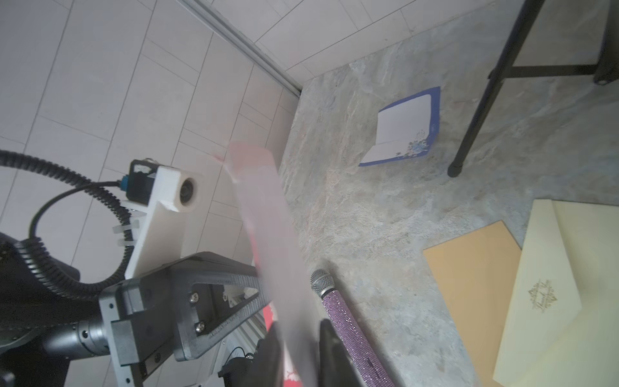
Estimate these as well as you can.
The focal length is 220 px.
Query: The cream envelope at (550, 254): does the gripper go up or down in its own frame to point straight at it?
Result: down
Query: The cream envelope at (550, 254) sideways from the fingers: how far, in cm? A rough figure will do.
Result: 31 cm right
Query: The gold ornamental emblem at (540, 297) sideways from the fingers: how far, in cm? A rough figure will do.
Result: 29 cm right
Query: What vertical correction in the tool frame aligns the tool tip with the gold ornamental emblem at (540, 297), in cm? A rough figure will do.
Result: 12 cm down
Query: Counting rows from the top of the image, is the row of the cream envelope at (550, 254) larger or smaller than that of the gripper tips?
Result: smaller
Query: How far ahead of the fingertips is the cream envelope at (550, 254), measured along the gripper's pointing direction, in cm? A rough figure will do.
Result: 15 cm
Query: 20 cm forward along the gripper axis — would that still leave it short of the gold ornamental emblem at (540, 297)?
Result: no
